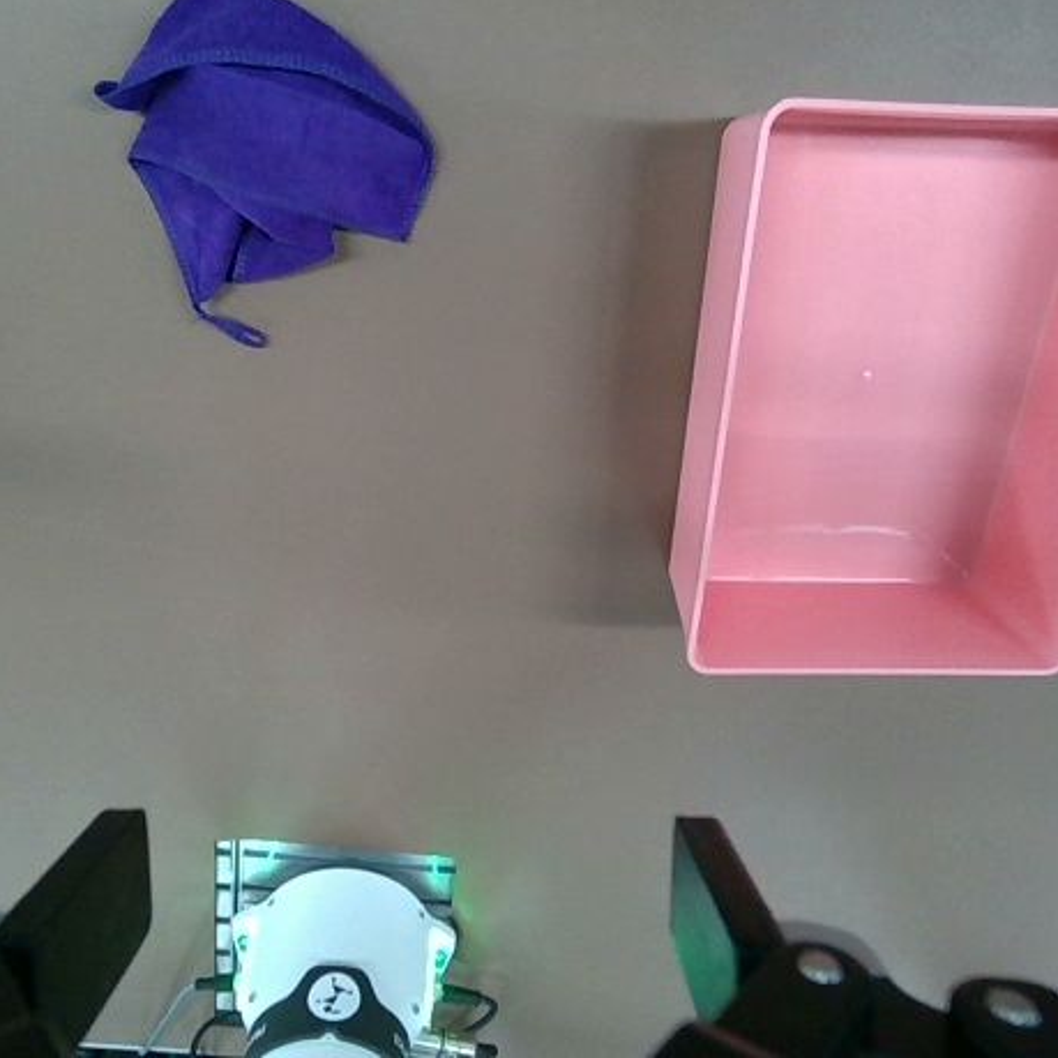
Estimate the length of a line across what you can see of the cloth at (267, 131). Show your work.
Actual size ≈ 14.9 cm
Edge pixels: (157, 213), (365, 59)
Apparent size = √((365 - 157)² + (213 - 59)²) = 259 px
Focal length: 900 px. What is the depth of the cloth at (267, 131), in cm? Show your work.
Depth = focal length × actual size / apparent size = 900 × 14.9 / 259 = 51.8 cm
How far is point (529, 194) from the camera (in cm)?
52.6
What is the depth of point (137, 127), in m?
0.505
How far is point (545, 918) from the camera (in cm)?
77.1
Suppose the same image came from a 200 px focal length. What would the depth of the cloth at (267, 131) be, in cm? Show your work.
Depth = focal length × actual size / apparent size = 200 × 14.9 / 259 = 11.5 cm
